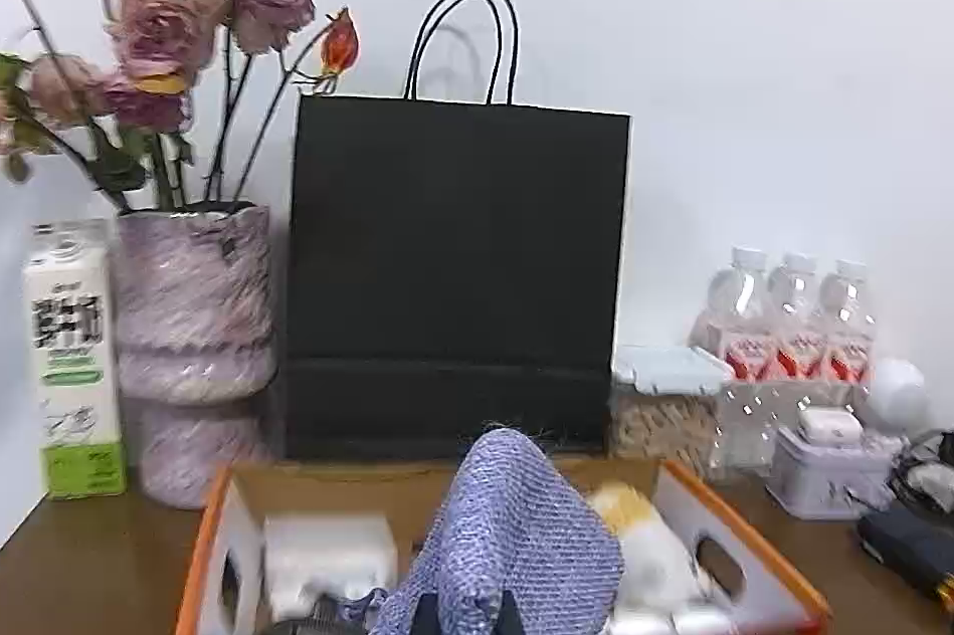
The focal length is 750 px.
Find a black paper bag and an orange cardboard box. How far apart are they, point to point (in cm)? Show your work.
Black paper bag: at (459, 276), depth ≈ 54.9 cm
Orange cardboard box: at (764, 546), depth ≈ 42.3 cm
Offset in the image plane ≈ 25.9 cm
Depth offset = 54.9 - 42.3 = 12.6 cm
Straight-line distance = sqrt(offset in the image plane^2 + depth offset^2) = sqrt(25.9^2 + 12.6^2) = 28.8 cm
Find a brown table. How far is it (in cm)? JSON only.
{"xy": [70, 587], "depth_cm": 45.5}
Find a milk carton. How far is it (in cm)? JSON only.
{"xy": [75, 355], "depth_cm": 54.7}
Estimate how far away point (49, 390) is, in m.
0.548
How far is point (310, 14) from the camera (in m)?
0.426
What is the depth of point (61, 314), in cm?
53.4
